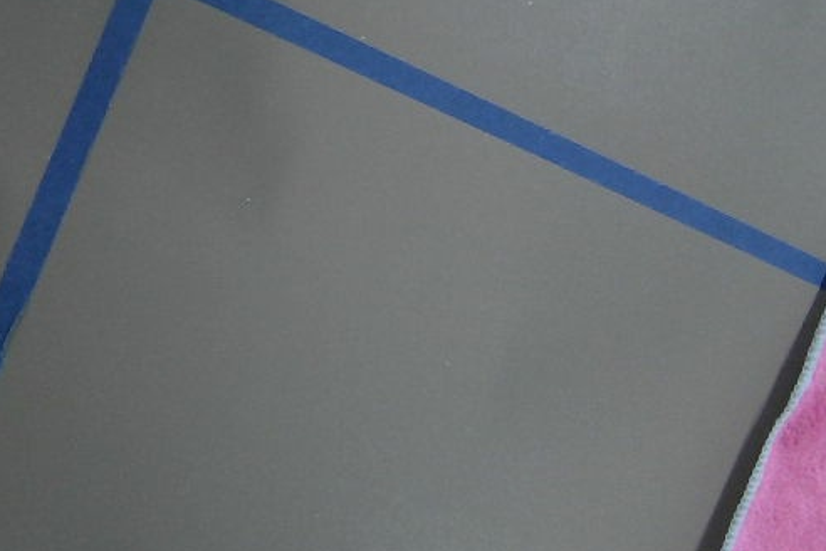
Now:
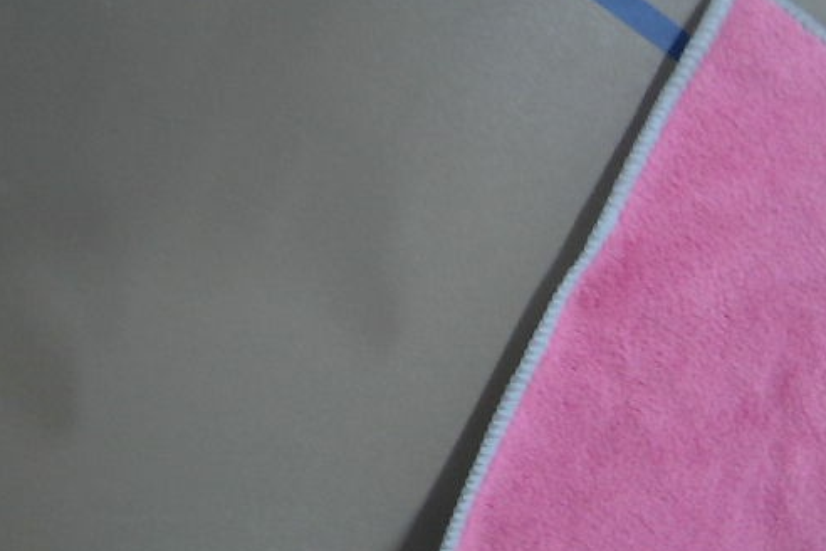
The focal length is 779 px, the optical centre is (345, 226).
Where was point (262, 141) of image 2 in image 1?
[558, 433]
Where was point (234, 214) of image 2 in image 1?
[543, 489]
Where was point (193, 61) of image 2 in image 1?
[507, 387]
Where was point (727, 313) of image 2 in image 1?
out of view
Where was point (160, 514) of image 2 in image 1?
out of view
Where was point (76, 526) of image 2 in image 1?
out of view
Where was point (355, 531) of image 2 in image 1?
out of view
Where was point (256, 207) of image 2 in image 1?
[557, 481]
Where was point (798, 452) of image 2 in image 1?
out of view
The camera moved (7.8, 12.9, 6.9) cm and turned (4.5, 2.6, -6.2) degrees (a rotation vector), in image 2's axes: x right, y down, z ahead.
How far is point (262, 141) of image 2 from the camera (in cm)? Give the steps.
Same point in image 1: (558, 433)
Lens distortion: small
Without the rotation = (558, 433) rotated by (-4.5, -2.6, 6.2) degrees = (498, 518)
Parallax in y = 518 - 141 = 377 px
Pixels from centre = 518 - 226 = 292 px
Depth = (focal length · move down - pixels from centre · move ahead) / parallax = (779 · 12.9 - 292 · 6.9) / 377 = (10049.1 - 2014.8) / 377 = 8034.3 / 377 = 21.3 cm
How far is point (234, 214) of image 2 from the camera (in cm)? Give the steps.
Same point in image 1: (543, 489)
Lens distortion: small
Without the rotation = (543, 489) rotated by (-4.5, -2.6, 6.2) degrees = (478, 575)
Parallax in y = 575 - 214 = 361 px
Pixels from centre = 575 - 226 = 349 px
Depth = (focal length · move down - pixels from centre · move ahead) / parallax = (779 · 12.9 - 349 · 6.9) / 361 = (10049.1 - 2408.1) / 361 = 7641 / 361 = 21.2 cm
